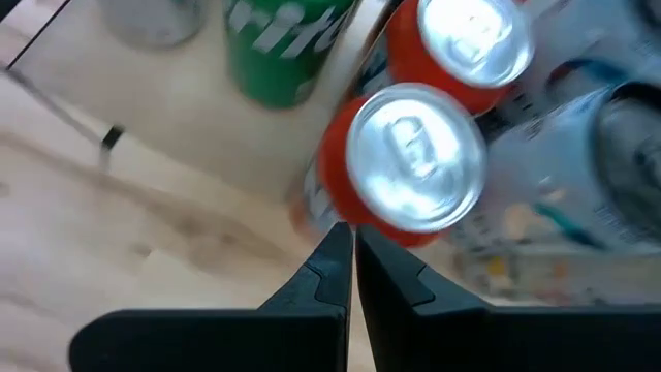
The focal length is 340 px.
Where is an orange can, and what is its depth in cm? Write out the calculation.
Position in the image: (458, 42)
Edge pixels: (379, 37), (529, 63)
Apparent size = sqrt((529 - 379)^2 + (63 - 37)^2) = 152 px
True size ≈ 6.7 cm
Distance = focal length * true size / apparent size = 340 * 6.7 / 152 = 15.0 cm
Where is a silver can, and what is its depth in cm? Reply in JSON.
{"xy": [568, 208], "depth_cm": 10.7}
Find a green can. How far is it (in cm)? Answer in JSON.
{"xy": [283, 31], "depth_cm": 15.3}
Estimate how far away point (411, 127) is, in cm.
12.5
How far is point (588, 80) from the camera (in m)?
0.137
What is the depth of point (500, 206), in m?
0.133
